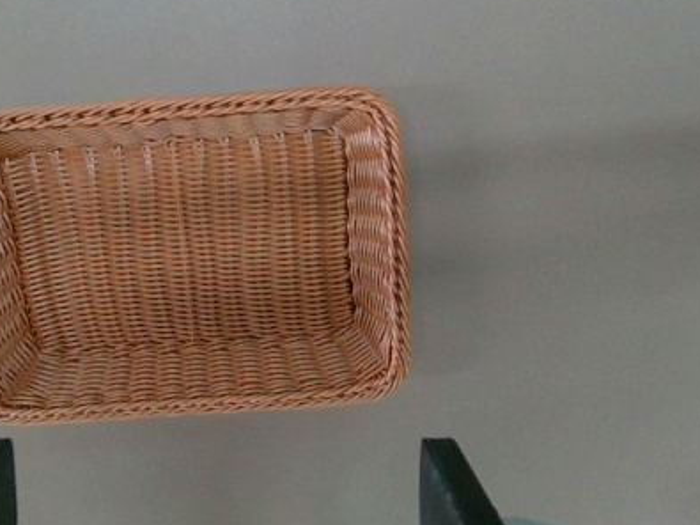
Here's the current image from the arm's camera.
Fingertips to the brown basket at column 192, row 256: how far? 40.2 cm
